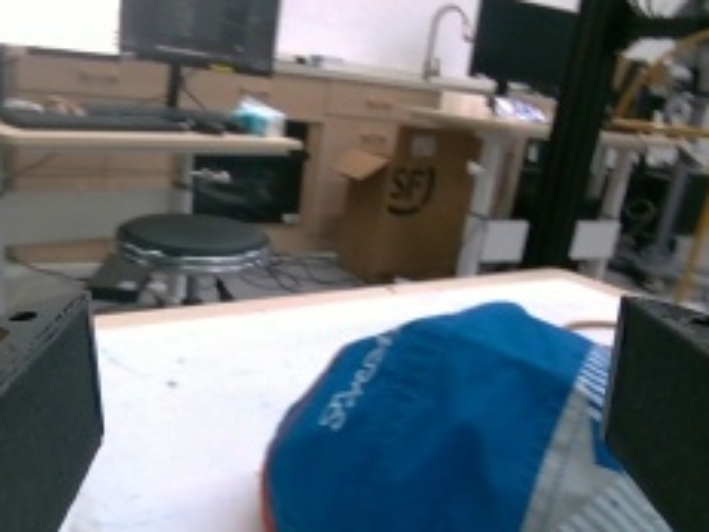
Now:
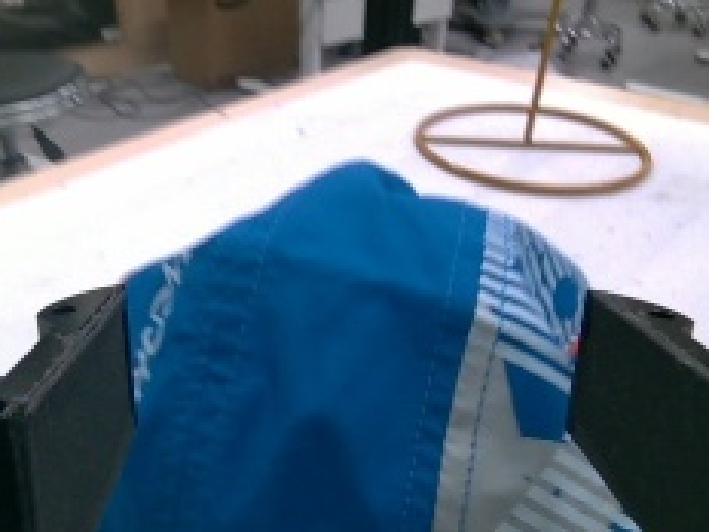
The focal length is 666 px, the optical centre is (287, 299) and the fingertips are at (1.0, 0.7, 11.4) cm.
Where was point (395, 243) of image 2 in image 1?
[531, 342]
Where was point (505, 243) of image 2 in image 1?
[602, 357]
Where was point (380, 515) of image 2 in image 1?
[498, 490]
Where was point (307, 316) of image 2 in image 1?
[468, 370]
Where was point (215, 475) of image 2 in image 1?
[396, 452]
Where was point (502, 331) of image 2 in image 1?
[591, 400]
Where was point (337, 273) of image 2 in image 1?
[491, 350]
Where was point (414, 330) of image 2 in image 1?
[534, 389]
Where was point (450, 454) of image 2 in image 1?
[547, 464]
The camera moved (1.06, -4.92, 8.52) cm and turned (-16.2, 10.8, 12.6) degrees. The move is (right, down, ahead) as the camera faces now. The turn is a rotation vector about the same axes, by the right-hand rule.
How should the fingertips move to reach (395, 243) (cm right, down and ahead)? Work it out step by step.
Match in image 1: (531, 342)
Lens distortion: small
Corrected for the turn = (531, 342) rotated by (16.2, -10.8, -12.6) degrees = (385, 114)
Parallax in y = 114 - 243 = -129 px
Pixels from centre = 114 - 299 = -185 px
Depth = (focal length · move down - pixels from centre · move ahead) / parallax = (666 · (-4.92) - (-185) · 8.52) / (-129) = (-3276.72 - (-1576.2)) / (-129) = -1700.52 / (-129) = 13.2 cm
Right of the camera = (x - centre x) · depth / focal length = (395 - 287) · 13.2 / 666 = 2.1 cm
Down from the camera = (y - centre y) · depth / focal length = (243 - 299) · 13.2 / 666 = -1.1 cm
Offset = (right, down, depth) - fingertips = (2.1, -1.1, 13.2) - (1.0, 0.7, 11.4) = (1.1, -1.8, 1.8) cm
Is that point where the fingertips would close? no
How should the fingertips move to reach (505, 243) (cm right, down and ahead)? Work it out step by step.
Match in image 1: (602, 357)
Lens distortion: small
Corrected for the turn = (602, 357) rotated by (16.2, -10.8, -12.6) degrees = (451, 116)
Parallax in y = 116 - 243 = -127 px
Pixels from centre = 116 - 299 = -183 px
Depth = (focal length · move down - pixels from centre · move ahead) / parallax = (666 · (-4.92) - (-183) · 8.52) / (-127) = (-3276.72 - (-1559.16)) / (-127) = -1717.56 / (-127) = 13.5 cm
Right of the camera = (x - centre x) · depth / focal length = (505 - 287) · 13.5 / 666 = 4.4 cm
Down from the camera = (y - centre y) · depth / focal length = (243 - 299) · 13.5 / 666 = -1.1 cm
Offset = (right, down, depth) - fingertips = (4.4, -1.1, 13.5) - (1.0, 0.7, 11.4) = (3.4, -1.8, 2.1) cm
Is that point where the fingertips would close? no
